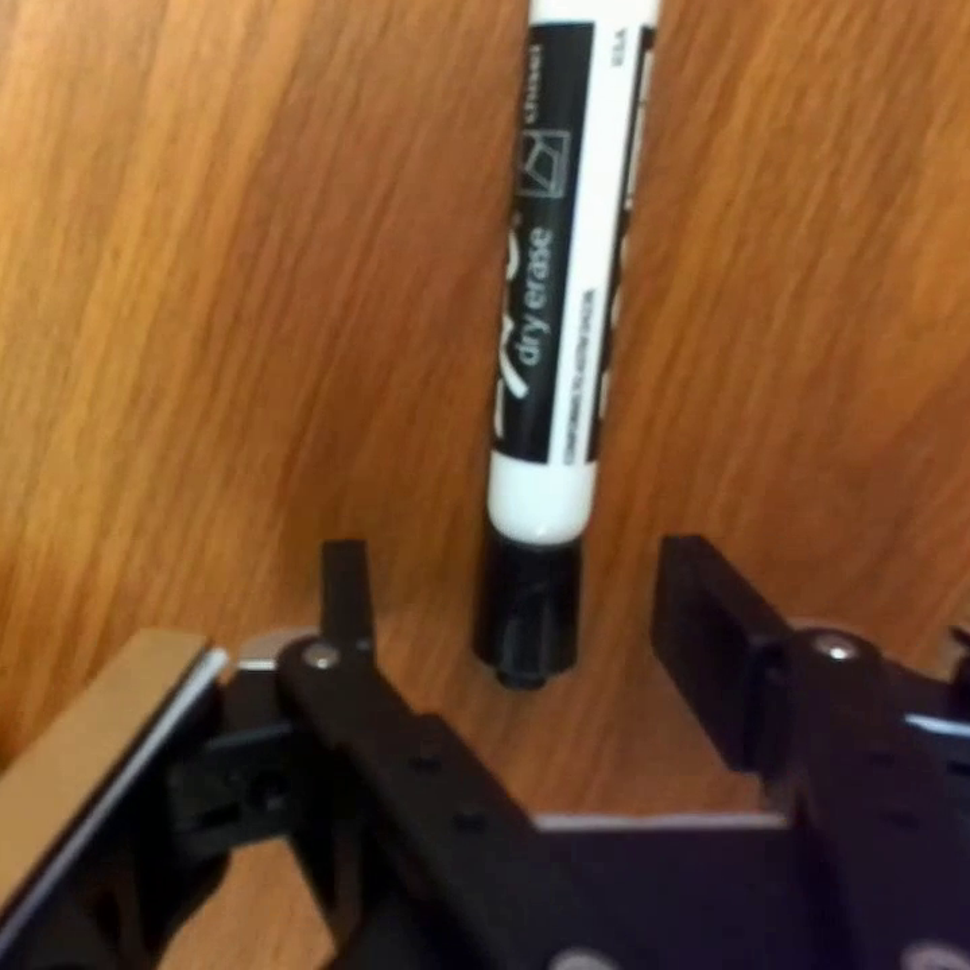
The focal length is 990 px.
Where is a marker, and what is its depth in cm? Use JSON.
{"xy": [559, 297], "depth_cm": 15.0}
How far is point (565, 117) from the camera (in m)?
0.142
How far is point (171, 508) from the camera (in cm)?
16.8
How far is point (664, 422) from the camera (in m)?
0.169
